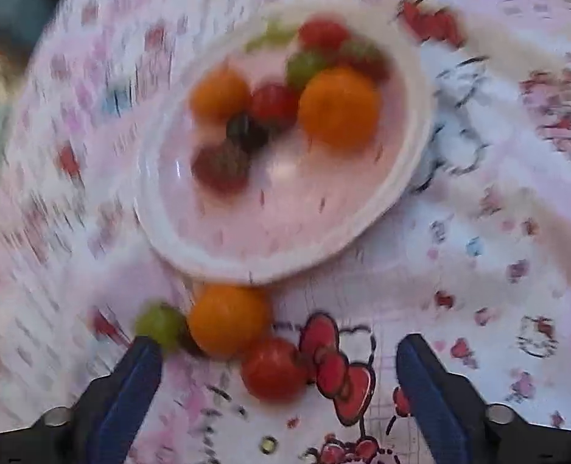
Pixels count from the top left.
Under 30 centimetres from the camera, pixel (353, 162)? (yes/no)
Yes
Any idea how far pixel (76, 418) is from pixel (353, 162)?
Roughly 17.8 centimetres
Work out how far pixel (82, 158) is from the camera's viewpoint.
Roughly 30.9 centimetres
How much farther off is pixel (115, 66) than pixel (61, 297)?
Roughly 8.8 centimetres
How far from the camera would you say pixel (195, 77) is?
Roughly 26.5 centimetres
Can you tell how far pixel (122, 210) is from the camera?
Roughly 26.9 centimetres
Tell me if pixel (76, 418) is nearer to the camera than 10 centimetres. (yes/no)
Yes
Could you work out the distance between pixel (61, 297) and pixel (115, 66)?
Roughly 24.8 centimetres
